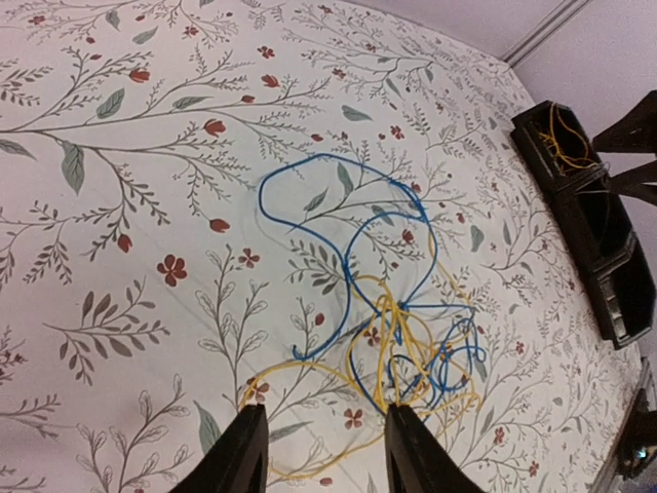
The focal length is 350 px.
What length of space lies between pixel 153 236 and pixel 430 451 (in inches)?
6.78

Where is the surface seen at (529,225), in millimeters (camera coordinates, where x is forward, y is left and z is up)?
(376, -247, 21)

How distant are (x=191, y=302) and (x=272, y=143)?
127 millimetres

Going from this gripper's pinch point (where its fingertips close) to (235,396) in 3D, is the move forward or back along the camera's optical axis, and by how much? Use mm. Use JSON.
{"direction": "forward", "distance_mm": 74}

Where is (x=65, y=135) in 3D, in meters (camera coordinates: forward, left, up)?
(0.171, 0.164, 0.068)

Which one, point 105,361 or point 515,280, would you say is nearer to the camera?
point 105,361

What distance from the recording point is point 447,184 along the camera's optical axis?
321 mm

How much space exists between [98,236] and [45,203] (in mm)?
40

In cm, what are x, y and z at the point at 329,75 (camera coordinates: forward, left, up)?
(30.5, -0.3, 15.7)

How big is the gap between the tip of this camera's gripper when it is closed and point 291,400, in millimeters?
96

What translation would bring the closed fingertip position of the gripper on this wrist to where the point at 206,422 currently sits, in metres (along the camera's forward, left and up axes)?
(0.062, 0.061, -0.040)

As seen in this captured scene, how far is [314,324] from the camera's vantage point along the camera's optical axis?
206 mm

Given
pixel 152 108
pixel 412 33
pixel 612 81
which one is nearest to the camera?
pixel 152 108

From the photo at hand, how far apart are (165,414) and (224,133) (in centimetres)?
18.0

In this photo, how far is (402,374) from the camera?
0.721 feet

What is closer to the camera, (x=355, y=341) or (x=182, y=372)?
(x=182, y=372)

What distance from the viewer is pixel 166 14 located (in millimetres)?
245

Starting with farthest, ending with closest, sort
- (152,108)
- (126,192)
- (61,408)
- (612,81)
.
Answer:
(612,81)
(152,108)
(126,192)
(61,408)

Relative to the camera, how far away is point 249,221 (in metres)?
0.212

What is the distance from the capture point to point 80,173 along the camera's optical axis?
17.0cm

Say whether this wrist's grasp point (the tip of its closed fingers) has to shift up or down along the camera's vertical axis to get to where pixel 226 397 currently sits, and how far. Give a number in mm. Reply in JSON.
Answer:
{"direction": "down", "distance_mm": 29}

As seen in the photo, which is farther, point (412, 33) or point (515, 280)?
point (412, 33)

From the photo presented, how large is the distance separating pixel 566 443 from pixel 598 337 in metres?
0.191

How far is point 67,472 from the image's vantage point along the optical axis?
11.1 centimetres

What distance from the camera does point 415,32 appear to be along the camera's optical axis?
17.66 inches

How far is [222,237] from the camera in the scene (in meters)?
0.199

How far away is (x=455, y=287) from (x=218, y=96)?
23.8cm
